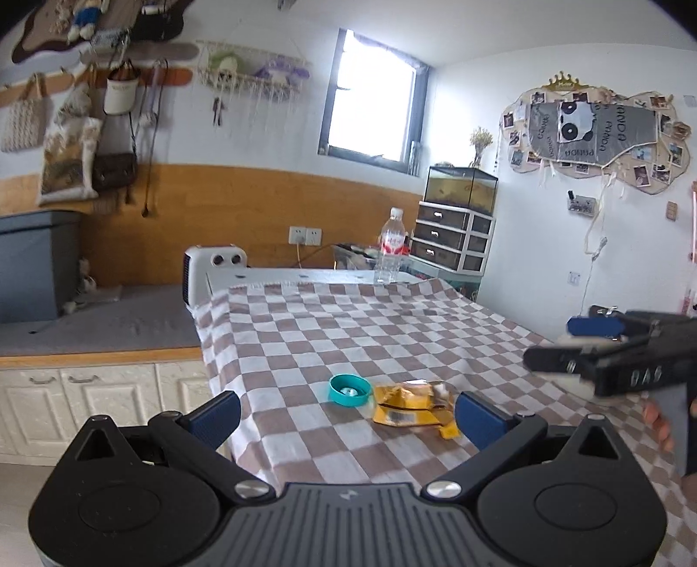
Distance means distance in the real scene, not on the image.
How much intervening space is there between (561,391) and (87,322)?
129.8 centimetres

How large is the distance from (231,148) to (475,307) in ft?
3.93

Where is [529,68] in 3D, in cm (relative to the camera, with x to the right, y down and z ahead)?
(86.8, -119.8, 102.5)

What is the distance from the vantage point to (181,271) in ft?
4.33

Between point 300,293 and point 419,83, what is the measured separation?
1769mm

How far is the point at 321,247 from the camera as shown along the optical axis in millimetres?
1618

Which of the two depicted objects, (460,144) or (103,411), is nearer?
(103,411)

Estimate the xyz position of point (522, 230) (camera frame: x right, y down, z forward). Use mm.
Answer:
(774, -394, 1258)

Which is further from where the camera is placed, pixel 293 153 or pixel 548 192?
pixel 293 153

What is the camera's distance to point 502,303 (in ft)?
4.55

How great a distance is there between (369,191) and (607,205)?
1184mm

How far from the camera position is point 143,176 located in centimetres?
108.2

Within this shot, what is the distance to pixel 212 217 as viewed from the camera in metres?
1.31

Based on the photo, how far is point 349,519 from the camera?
0.174 feet

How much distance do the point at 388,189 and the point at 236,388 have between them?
5.237 feet

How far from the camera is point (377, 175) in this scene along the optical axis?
165.0 centimetres

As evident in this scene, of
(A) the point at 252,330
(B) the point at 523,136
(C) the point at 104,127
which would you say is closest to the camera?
(A) the point at 252,330

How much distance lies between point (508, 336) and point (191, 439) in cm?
70.8

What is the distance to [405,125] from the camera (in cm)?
170.1

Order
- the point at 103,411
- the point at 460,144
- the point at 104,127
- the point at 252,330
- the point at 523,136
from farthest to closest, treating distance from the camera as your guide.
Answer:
the point at 460,144 → the point at 523,136 → the point at 104,127 → the point at 103,411 → the point at 252,330

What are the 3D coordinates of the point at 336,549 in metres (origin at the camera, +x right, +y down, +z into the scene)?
(-0.002, 0.039, 0.045)

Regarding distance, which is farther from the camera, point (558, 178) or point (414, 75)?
point (414, 75)

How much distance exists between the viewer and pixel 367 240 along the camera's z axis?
1.73 metres
